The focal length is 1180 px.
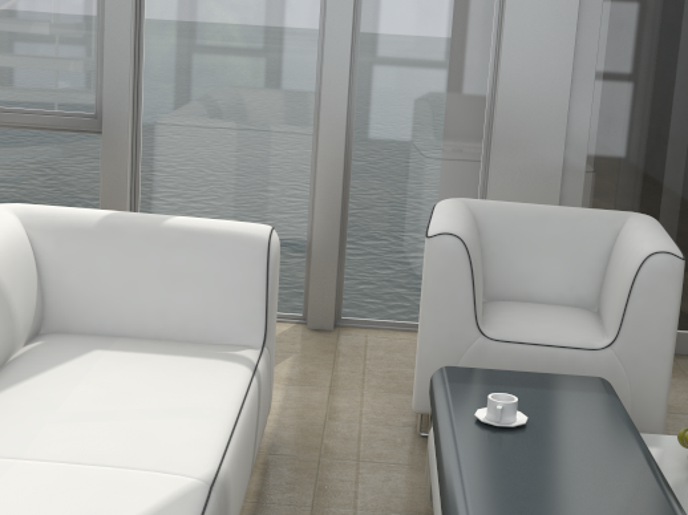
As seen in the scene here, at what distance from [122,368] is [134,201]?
201 cm

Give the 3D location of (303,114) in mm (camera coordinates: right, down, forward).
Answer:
(-173, -610, 5022)

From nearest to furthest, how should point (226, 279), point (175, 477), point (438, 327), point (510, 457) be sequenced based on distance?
1. point (175, 477)
2. point (510, 457)
3. point (226, 279)
4. point (438, 327)

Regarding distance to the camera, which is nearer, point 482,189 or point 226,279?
point 226,279

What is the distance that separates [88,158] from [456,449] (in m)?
2.82

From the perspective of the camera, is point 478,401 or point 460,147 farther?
point 460,147

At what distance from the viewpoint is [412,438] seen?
12.8 ft

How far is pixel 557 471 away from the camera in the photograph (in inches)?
106

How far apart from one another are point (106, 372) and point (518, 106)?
236 cm

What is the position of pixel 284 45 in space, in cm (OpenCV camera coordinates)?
(-25, -90, 496)

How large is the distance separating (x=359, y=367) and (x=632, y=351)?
1.23 meters

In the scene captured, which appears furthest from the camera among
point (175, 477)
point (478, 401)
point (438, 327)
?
point (438, 327)

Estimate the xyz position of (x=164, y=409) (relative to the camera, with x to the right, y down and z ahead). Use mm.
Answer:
(-447, 377, 2930)

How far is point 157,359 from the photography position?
3318 mm

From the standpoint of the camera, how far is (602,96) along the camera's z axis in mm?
4874

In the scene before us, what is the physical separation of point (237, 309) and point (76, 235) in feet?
1.77

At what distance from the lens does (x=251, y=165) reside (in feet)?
16.7

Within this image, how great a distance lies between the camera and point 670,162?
4.92m

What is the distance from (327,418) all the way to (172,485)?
5.14 feet

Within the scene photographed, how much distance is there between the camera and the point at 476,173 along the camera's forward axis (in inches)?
199

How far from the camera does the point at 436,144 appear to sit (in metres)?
5.03

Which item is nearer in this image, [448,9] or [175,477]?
[175,477]

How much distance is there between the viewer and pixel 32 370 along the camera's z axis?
10.3 feet
